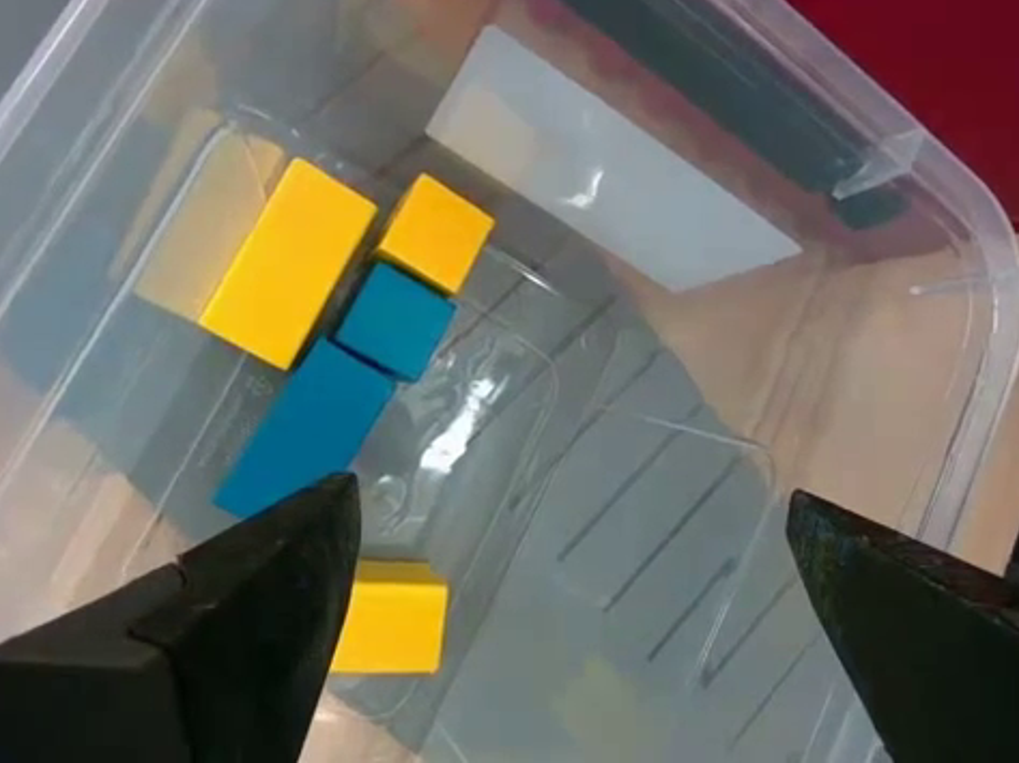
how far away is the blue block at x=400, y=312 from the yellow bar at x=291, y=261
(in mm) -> 43
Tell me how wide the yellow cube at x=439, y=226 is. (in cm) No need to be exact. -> 3
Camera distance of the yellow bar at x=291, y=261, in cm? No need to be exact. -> 22
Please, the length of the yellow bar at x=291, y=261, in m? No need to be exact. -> 0.06
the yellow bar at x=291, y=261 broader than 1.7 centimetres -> yes
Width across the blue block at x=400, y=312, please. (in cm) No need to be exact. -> 3
